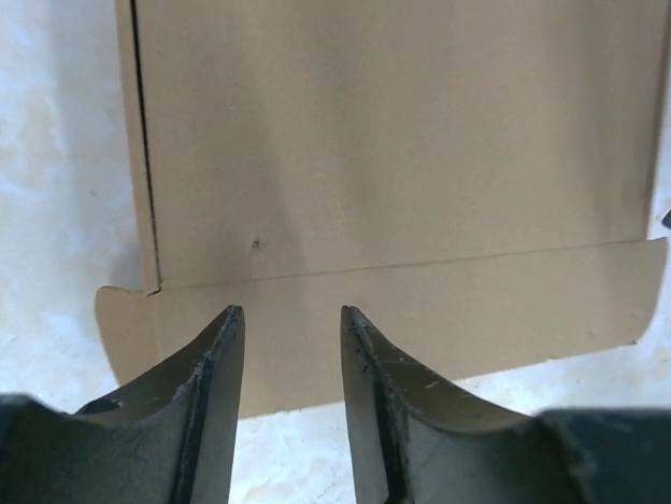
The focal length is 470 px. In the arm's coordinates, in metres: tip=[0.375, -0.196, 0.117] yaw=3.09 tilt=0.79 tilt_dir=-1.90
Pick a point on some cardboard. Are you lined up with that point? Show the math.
Cardboard: pixel (393, 151)
Spot straight below the gripper: (265, 295)
Offset right in the picture ~ 0.054 m
Offset up in the picture ~ 0.059 m
Picture right, in the arm's axes = (cos(yaw), sin(yaw)) = (cos(3.09), sin(3.09)) = (-0.999, 0.052)
Picture up, in the arm's axes = (-sin(yaw), cos(yaw)) = (-0.052, -0.999)
Move = offset right * picture right + offset up * picture up = 0.054 * (-0.999, 0.052) + 0.059 * (-0.052, -0.999) = (-0.057, -0.056) m
Goal = tip + move = (0.375, -0.196) + (-0.057, -0.056) = (0.318, -0.252) m
Length of the move = sqrt((-0.057)**2 + (-0.056)**2) = 0.080 m
Lined up (within 0.02 m)? 0.080 >= 0.02, so no
